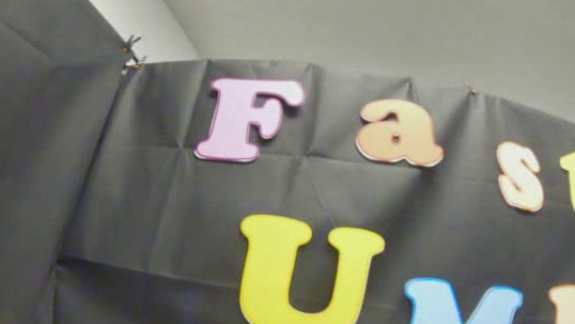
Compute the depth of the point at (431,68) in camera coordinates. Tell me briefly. From the viewpoint of this photo, the point at (431,68) is 2.921 meters away.
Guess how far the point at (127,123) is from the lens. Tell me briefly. From the lens, the point at (127,123) is about 1.143 meters away.
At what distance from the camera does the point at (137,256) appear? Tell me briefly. The camera sees the point at (137,256) at a depth of 0.830 meters.
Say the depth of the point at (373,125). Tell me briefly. The distance between the lens and the point at (373,125) is 1.065 meters.
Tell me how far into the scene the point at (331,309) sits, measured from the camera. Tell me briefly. The point at (331,309) has a depth from the camera of 0.749 meters.
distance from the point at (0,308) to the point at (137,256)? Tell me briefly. Measured in 3D, the distance from the point at (0,308) to the point at (137,256) is 0.424 meters.
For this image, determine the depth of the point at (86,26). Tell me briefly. The z-distance from the camera to the point at (86,26) is 1.035 meters.
